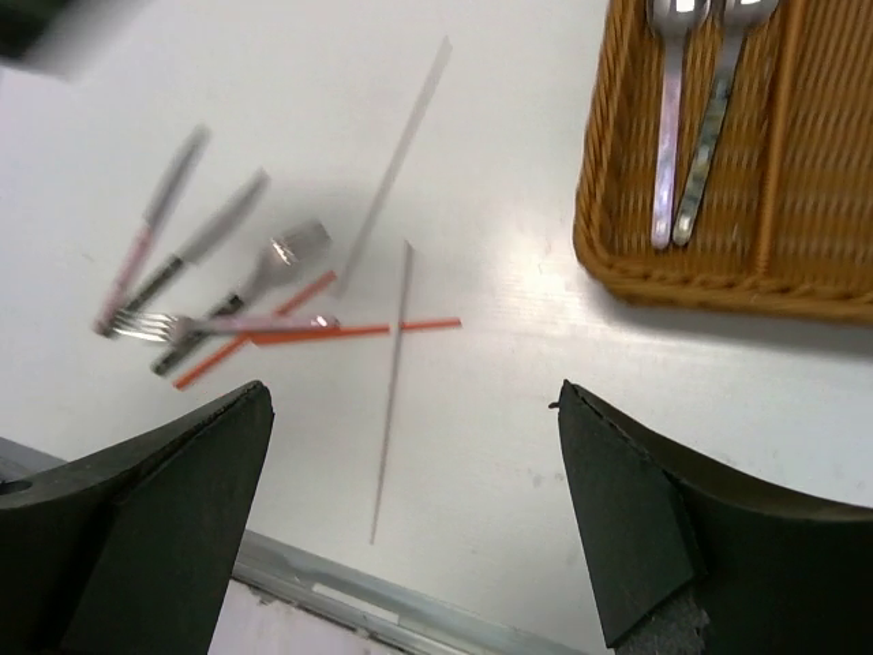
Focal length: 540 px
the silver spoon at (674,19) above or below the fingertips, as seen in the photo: above
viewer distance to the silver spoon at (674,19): 353 mm
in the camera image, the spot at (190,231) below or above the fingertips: above
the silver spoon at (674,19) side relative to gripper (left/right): right
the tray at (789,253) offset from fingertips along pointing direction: 165 mm
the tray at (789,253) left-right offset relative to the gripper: 222 mm right
